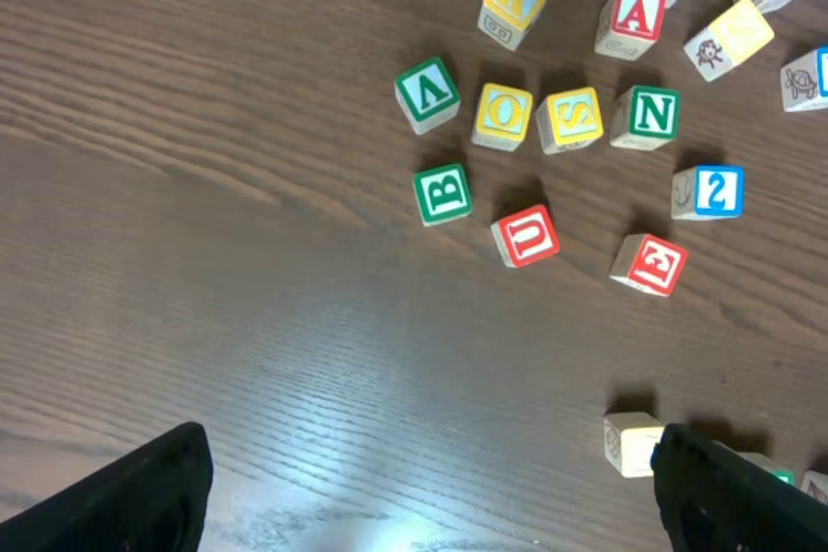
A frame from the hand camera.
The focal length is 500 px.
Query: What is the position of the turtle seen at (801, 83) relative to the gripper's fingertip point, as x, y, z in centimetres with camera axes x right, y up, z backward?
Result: 23.7, 15.6, -21.6
